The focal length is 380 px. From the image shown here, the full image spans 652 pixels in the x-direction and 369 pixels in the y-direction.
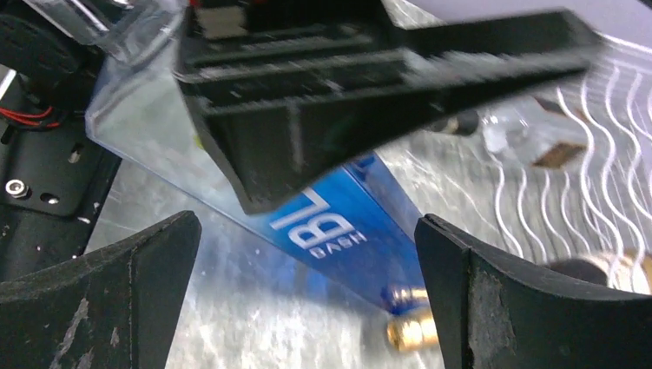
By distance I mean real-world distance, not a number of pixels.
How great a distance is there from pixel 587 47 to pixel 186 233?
0.434 feet

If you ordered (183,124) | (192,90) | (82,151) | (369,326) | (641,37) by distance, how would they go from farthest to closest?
(641,37) → (369,326) → (82,151) → (183,124) → (192,90)

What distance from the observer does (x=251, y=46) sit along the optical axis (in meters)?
0.08

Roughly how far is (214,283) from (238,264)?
2.2 cm

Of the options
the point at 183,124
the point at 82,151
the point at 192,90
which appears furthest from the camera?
the point at 82,151

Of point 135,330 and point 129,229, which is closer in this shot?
point 135,330

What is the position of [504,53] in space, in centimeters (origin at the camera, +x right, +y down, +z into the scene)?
(4.1, -3.0, 8.6)

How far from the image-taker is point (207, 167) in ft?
0.44

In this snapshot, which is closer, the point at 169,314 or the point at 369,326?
the point at 169,314

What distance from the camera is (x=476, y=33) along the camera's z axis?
91 millimetres

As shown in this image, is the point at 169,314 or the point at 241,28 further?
the point at 169,314

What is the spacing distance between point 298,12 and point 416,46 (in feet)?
0.10

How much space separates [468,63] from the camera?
85 mm

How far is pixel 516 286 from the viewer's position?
76 mm

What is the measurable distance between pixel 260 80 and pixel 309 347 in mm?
269

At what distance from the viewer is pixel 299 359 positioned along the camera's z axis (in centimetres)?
29.4

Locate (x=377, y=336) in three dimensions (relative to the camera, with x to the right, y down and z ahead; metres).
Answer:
(0.044, 0.130, 0.327)

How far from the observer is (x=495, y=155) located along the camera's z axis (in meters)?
0.45

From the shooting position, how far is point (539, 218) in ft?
1.50

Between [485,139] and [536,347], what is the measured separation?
407mm

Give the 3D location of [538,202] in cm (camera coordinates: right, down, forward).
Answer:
(26.1, 2.2, 46.5)

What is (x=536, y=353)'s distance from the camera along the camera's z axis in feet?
0.22

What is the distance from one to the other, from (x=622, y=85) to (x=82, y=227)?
0.54 metres
